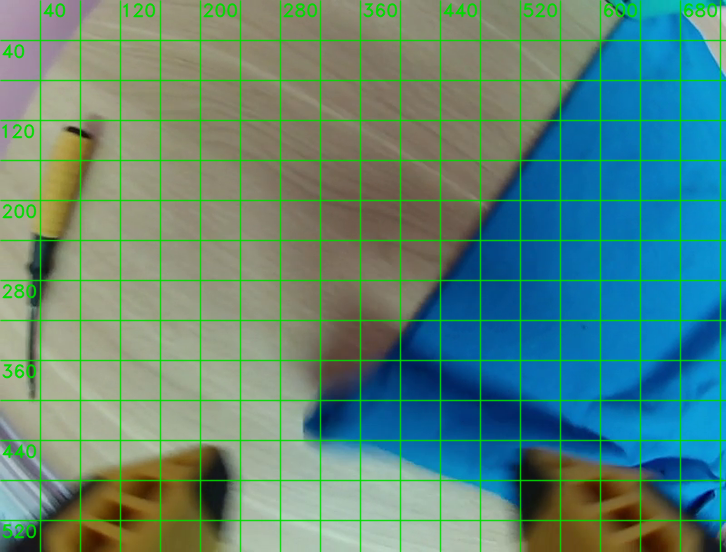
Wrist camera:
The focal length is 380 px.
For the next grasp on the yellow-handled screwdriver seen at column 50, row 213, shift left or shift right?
Left
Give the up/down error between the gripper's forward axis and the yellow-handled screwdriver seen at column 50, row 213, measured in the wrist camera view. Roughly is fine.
0.05 m up
